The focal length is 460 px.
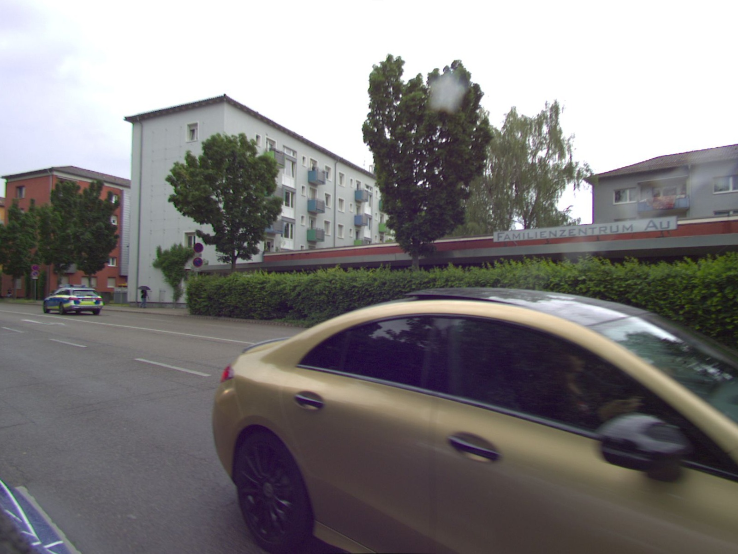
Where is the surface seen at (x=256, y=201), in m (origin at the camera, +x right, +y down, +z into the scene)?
(-6.28, -4.11, 25.86)

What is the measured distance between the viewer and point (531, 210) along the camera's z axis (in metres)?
37.3

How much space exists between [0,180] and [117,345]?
64196mm

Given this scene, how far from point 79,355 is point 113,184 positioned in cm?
6004

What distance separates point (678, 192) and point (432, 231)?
34.3m

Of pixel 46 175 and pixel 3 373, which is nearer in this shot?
pixel 3 373

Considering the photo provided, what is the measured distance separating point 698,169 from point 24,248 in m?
66.3

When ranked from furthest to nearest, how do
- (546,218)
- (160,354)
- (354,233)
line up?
1. (354,233)
2. (546,218)
3. (160,354)

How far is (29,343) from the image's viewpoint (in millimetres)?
12963

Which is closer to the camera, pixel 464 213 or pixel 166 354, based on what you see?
pixel 166 354

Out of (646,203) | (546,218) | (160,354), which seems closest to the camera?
(160,354)

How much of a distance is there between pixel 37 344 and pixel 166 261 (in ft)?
82.0

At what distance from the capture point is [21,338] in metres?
14.5

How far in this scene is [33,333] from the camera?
1619cm

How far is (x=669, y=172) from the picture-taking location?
1564 inches

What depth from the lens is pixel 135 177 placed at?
38.8 metres

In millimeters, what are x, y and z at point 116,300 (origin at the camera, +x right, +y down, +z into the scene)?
(-25791, 2332, 47831)

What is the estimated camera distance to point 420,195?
1698cm

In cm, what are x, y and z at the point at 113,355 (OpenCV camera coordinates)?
(-572, 170, 1046)

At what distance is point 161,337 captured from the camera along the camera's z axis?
14.1m

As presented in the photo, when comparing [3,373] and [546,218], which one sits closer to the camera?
[3,373]

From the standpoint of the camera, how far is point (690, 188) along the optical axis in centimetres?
3861

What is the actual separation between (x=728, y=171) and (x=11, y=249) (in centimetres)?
6902
